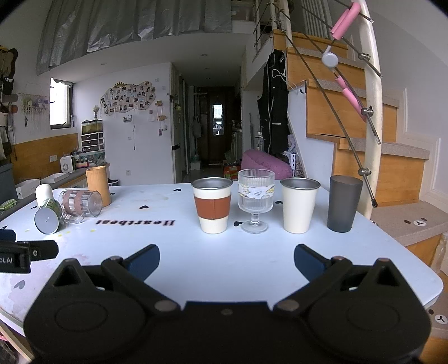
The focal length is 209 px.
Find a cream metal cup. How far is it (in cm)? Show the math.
Pixel: (299, 209)
Endpoints: (282, 206), (315, 204)
Span in pixels = sqrt((315 - 282)^2 + (206 - 204)^2) = 33 px
True span: about 6.4 cm
Distance = focal length * true span / span in pixels = 209 * 6.4 / 33 = 40.5 cm
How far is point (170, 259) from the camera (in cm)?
33.2
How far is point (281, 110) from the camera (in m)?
1.042
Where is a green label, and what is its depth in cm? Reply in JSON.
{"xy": [54, 205], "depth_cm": 39.7}
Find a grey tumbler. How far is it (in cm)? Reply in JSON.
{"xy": [342, 202], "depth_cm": 37.5}
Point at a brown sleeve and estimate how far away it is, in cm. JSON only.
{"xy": [213, 209], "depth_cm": 39.1}
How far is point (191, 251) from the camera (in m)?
0.356
